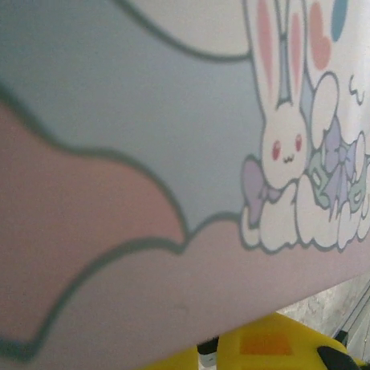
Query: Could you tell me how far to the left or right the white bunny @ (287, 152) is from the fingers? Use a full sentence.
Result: To line the gripper up with the white bunny @ (287, 152), it needs to move 1.5 centimetres right.
